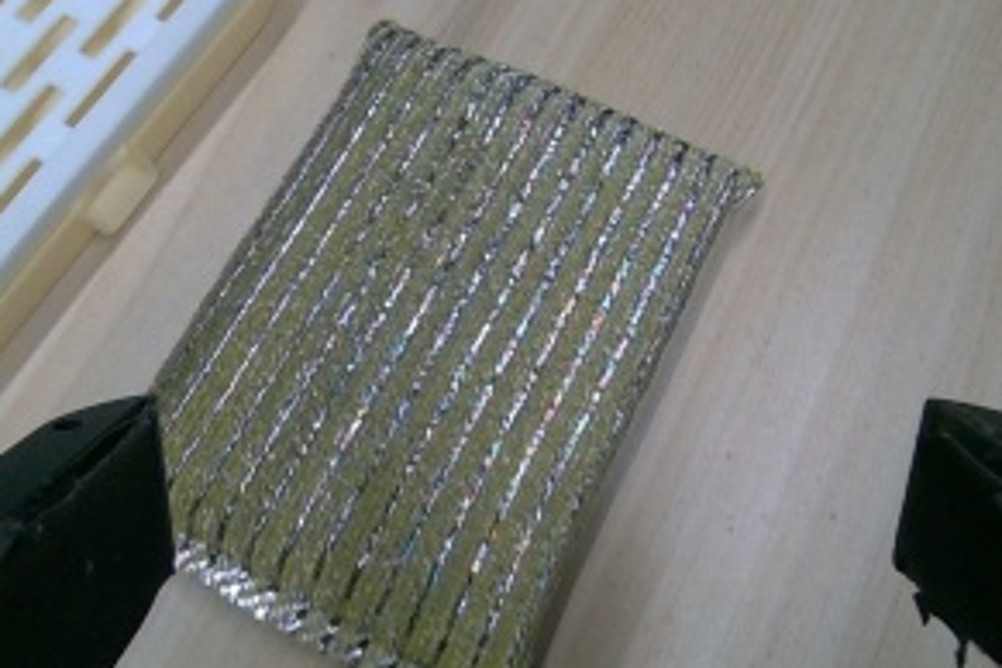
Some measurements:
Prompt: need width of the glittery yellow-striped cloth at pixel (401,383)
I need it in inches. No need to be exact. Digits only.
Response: 4

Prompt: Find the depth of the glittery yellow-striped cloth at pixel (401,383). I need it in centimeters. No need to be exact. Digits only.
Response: 16

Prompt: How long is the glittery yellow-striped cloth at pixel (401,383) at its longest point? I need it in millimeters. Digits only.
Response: 133

